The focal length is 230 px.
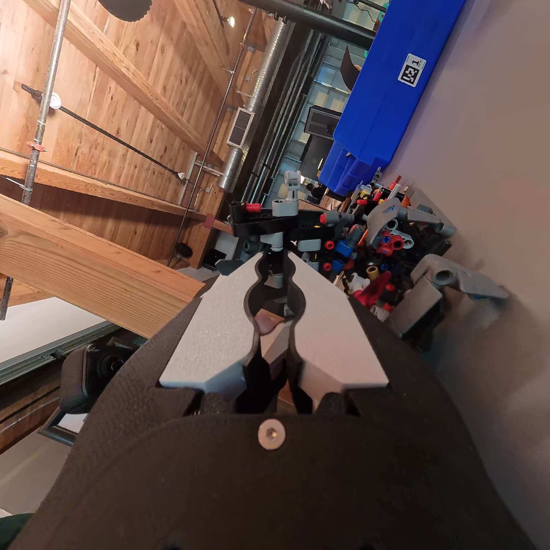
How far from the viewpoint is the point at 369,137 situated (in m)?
0.366

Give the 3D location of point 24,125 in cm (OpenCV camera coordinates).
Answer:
(-220.0, -130.9, 202.6)

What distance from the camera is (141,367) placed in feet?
0.220

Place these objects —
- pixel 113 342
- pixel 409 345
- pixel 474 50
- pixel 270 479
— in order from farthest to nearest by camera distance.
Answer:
pixel 474 50 → pixel 113 342 → pixel 409 345 → pixel 270 479

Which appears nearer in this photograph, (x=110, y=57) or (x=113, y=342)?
(x=113, y=342)

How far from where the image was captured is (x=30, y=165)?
5.667 feet

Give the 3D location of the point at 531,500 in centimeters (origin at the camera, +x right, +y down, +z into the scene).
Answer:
(7.2, 6.3, 6.4)

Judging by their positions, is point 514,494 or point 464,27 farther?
point 464,27

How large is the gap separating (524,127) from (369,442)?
18.1 centimetres

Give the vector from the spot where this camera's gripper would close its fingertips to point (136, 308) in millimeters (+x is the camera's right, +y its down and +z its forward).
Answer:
(-400, 110, 513)

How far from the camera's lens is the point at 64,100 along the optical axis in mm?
2232

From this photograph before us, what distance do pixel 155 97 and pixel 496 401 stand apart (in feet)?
12.224

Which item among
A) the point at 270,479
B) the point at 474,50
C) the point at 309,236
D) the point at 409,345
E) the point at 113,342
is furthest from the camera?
the point at 474,50

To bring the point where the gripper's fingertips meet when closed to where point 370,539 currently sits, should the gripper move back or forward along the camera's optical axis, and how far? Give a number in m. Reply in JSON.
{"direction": "back", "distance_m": 0.115}

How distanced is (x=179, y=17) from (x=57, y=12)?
6.643 ft

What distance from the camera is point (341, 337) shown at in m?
0.077

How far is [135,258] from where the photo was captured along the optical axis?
754 mm

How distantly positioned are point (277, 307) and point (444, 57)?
0.440 metres

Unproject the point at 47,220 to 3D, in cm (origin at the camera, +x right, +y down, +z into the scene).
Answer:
(-75.3, -18.1, 76.3)

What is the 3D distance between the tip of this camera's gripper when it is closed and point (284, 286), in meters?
0.023

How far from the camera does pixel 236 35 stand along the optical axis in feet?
14.064

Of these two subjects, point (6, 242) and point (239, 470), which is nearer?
point (239, 470)

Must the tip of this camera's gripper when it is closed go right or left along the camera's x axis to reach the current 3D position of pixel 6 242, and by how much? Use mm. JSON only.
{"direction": "left", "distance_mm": 786}

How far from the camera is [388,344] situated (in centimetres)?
7.5

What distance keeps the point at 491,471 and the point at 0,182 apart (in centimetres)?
322.2

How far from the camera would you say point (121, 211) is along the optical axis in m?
3.443

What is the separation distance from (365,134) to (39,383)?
3795mm
